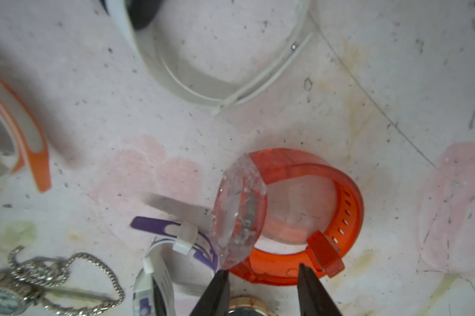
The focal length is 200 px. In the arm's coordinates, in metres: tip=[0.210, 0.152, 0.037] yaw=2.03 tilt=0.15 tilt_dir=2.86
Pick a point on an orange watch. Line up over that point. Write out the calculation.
Orange watch: at (234, 232)
Going straight down, the gripper lands at: (258, 239)
Gap right in the picture ≈ -0.012 m
Gap up in the picture ≈ 0.033 m
Picture right, in the arm's axes = (cos(yaw), sin(yaw)) = (cos(2.03), sin(2.03)) = (-0.443, 0.896)
Picture up, in the arm's axes = (-sin(yaw), cos(yaw)) = (-0.896, -0.443)
Move = gap right × picture right + gap up × picture up = -0.012 × (-0.443, 0.896) + 0.033 × (-0.896, -0.443) = (-0.024, -0.025) m
Goal = tip + move = (0.210, 0.152) + (-0.024, -0.025) = (0.186, 0.127) m
Distance to move = √((-0.024)² + (-0.025)²) = 0.035 m
Lined up before moving (within 0.02 m)? 0.035 ≥ 0.02, so no
